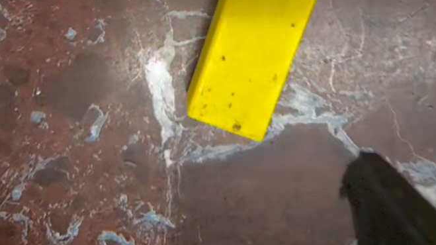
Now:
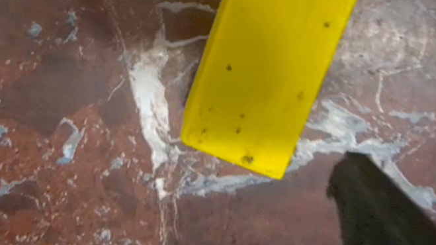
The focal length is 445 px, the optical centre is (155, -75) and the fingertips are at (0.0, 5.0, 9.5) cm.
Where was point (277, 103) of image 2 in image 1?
[258, 84]
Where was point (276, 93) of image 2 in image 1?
[257, 76]
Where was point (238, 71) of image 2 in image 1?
[229, 61]
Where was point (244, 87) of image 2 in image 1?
[234, 73]
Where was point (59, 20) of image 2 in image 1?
[90, 26]
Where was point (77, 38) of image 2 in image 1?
[104, 39]
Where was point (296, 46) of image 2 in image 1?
[270, 41]
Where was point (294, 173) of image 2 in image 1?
[270, 141]
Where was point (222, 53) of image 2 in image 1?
[217, 48]
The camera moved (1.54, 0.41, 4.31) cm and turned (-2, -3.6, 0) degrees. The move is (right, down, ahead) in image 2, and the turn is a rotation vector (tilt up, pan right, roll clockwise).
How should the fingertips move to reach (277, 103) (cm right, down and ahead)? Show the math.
Match in image 1: (258, 84)
Lens distortion: small
Corrected for the turn = (258, 84) rotated by (2, 3.6, 0) degrees = (287, 69)
Disparity in y = 69 − 103 = -34 px
Pixels from centre = 69 − (-75) = 144 px
Depth = (focal length × move down − pixels from centre × move ahead) / disparity = (445 × 0.41 − 144 × 4.31) / (-34) = (182.45 − 620.64) / (-34) = -438.19 / (-34) = 12.9 cm
Right of the camera ≈ 3.6 cm
Down from the camera ≈ 4.8 cm
Offset = (right, down, depth) − fingertips = (3.6, 4.8, 12.9) − (0.0, 5.0, 9.5) = (3.6, -0.2, 3.4) cm
Between the fingers? no
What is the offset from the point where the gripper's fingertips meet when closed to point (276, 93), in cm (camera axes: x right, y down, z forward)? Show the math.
Match in image 1: (257, 76)
Lens distortion: small
Corrected for the turn = (257, 76) rotated by (2, 3.6, 0) degrees = (286, 61)
Disparity in y = 61 − 93 = -32 px
Pixels from centre = 61 − (-75) = 136 px
Depth = (focal length × move down − pixels from centre × move ahead) / disparity = (445 × 0.41 − 136 × 4.31) / (-32) = (182.45 − 586.16) / (-32) = -403.71 / (-32) = 12.6 cm
Right of the camera ≈ 3.4 cm
Down from the camera ≈ 4.4 cm
Offset = (right, down, depth) − fingertips = (3.4, 4.4, 12.6) − (0.0, 5.0, 9.5) = (3.4, -0.6, 3.1) cm
Between the fingers? no
